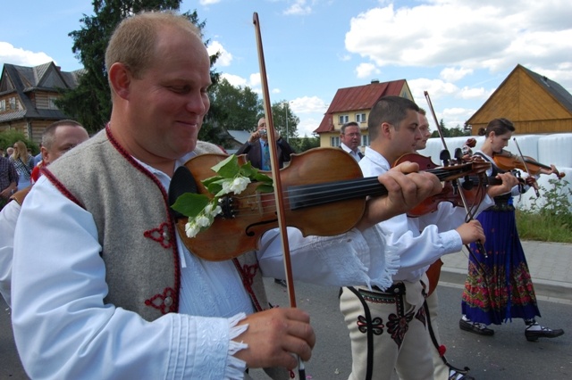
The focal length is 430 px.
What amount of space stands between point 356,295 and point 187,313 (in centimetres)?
142

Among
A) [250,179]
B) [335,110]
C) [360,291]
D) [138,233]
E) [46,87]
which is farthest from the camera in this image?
[335,110]

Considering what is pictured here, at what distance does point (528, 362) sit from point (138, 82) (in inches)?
156

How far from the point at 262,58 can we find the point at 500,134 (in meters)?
4.21

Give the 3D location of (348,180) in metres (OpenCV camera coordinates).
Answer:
(0.21, -0.03, 1.47)

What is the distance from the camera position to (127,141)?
1333mm

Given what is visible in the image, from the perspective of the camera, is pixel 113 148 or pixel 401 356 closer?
pixel 113 148

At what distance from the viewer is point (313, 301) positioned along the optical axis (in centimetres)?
509

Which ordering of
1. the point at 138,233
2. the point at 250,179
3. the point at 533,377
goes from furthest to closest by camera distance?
the point at 533,377
the point at 250,179
the point at 138,233

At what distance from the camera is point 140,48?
1233mm

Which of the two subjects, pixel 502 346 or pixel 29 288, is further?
pixel 502 346

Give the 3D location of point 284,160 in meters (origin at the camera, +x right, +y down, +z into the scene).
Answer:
(-0.02, -0.47, 6.66)

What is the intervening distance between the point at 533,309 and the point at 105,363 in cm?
426

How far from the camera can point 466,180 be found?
2762 mm

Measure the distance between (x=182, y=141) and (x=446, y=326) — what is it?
13.1 ft

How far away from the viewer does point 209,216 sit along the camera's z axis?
1.25 meters

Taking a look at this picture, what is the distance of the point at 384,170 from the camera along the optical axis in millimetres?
2631

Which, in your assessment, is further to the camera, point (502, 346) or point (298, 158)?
point (502, 346)

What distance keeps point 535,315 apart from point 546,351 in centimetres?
37

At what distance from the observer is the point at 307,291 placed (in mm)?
5473

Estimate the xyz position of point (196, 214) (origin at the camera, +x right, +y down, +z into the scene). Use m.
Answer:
(-0.26, 0.07, 1.25)

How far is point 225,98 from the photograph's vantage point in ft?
203

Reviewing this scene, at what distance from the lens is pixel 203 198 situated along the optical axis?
127 cm
